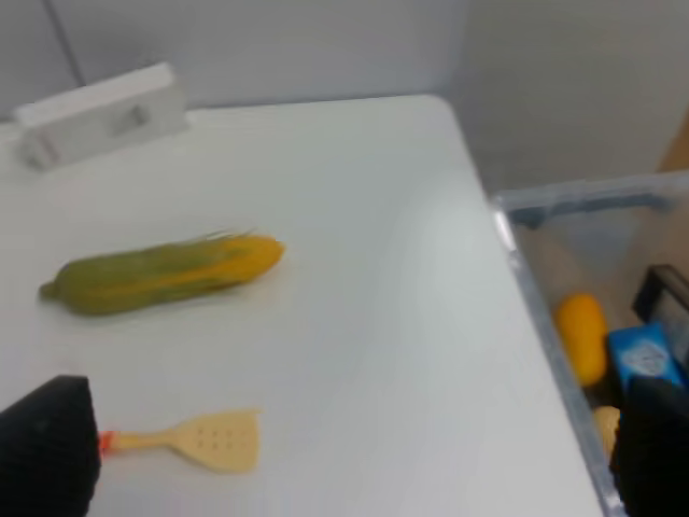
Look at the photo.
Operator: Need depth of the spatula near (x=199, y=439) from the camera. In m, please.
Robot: Looks like 0.501 meters.
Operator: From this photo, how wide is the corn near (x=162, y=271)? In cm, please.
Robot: Somewhere near 4.8 centimeters.
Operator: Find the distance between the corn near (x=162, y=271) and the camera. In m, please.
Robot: Looks like 0.547 meters.
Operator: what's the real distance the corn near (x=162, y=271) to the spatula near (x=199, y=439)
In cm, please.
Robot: 14.1 centimeters or so.
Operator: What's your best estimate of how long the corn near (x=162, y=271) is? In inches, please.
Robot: Somewhere around 8.2 inches.
